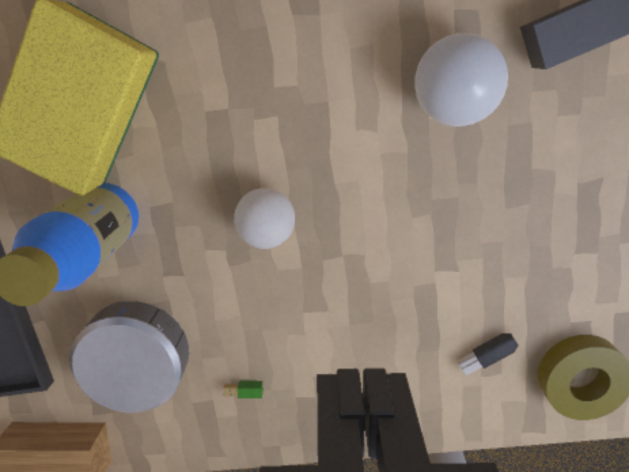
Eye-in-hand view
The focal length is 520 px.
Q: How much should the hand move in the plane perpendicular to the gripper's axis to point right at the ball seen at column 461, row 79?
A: 7.4 cm to the right and 6.2 cm up
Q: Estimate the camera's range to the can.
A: 39.2 cm
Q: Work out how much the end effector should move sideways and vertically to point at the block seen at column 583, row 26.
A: 15.6 cm to the right and 9.1 cm up
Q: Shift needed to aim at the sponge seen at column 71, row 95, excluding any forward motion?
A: 16.3 cm to the left and 5.1 cm up
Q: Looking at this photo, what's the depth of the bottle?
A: 29.9 cm
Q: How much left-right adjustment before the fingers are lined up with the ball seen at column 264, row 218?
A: 4.5 cm to the left
